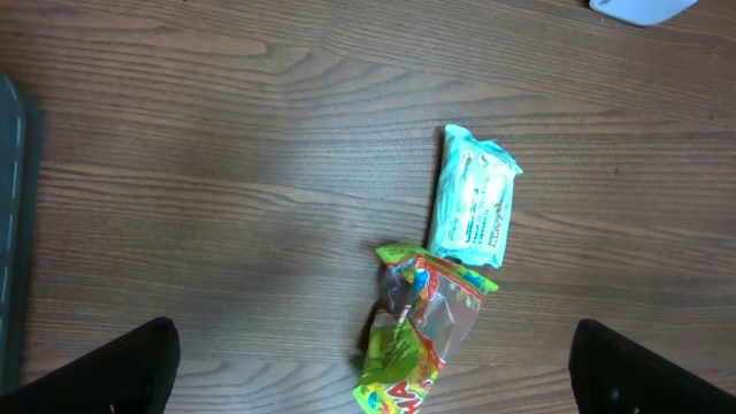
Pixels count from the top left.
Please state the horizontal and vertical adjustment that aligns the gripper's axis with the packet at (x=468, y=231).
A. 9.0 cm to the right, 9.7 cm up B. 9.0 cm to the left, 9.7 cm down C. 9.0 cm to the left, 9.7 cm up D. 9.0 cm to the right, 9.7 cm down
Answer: D. 9.0 cm to the right, 9.7 cm down
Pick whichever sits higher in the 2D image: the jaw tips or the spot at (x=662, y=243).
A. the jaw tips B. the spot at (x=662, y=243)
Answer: B. the spot at (x=662, y=243)
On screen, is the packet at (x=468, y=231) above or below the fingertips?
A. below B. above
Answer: B. above
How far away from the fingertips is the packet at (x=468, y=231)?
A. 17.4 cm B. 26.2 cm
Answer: B. 26.2 cm
